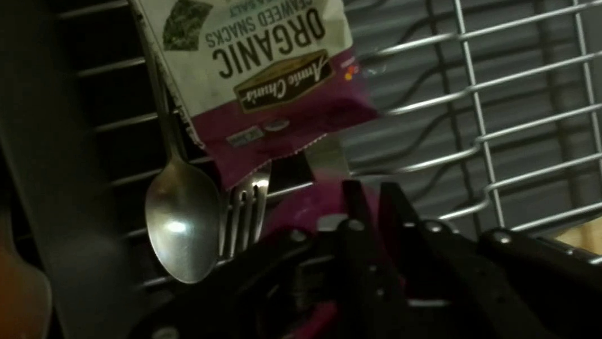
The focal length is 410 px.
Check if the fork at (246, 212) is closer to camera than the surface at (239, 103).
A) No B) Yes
A) No
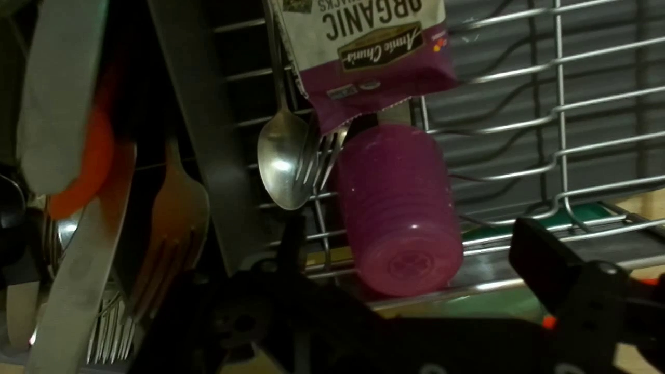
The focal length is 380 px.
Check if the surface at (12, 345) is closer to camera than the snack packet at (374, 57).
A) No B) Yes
A) No
